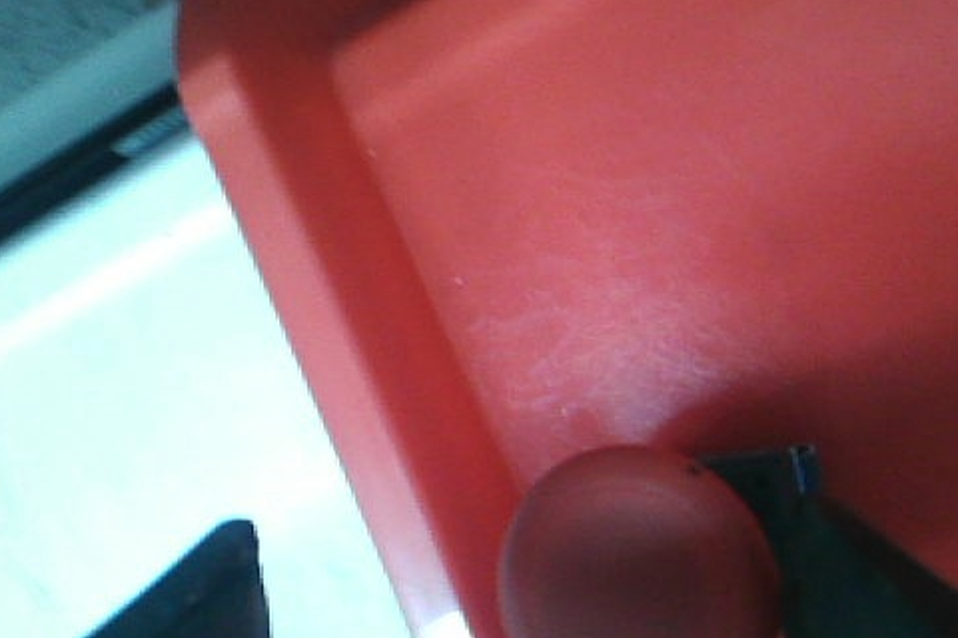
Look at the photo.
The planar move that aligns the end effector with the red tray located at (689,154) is 0.034 metres to the right and 0.029 metres up.
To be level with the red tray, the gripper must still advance 0.113 metres.
